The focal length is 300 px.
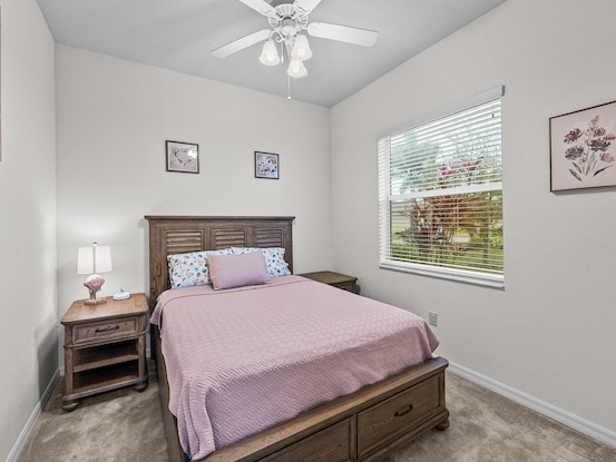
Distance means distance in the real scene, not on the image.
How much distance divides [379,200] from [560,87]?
1.73m

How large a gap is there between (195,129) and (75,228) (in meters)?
1.42

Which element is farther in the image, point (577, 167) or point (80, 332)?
point (80, 332)

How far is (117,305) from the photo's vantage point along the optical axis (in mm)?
2431

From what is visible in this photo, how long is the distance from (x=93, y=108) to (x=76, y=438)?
8.21 feet

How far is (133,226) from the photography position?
9.30ft

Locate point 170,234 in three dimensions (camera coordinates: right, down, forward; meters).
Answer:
(-1.33, 0.03, 2.94)

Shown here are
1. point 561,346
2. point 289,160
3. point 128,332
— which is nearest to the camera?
point 561,346

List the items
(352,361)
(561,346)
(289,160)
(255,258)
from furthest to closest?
(289,160), (255,258), (561,346), (352,361)

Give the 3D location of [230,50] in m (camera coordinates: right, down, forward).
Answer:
(-0.53, -1.24, 2.02)

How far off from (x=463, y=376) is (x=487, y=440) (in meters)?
0.74

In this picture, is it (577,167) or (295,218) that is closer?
(577,167)

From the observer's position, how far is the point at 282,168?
143 inches

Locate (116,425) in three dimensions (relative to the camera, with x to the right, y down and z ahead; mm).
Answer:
(-1183, 1199, 1921)

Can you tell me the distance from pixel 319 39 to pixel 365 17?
438mm

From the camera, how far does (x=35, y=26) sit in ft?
6.52

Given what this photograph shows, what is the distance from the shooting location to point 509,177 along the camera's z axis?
2106 millimetres

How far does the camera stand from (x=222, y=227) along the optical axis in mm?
3207

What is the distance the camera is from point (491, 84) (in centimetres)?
216

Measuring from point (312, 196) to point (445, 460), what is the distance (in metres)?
2.87

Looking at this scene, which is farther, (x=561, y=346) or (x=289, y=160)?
(x=289, y=160)

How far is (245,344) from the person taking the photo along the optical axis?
1483mm

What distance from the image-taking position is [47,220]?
2301 mm
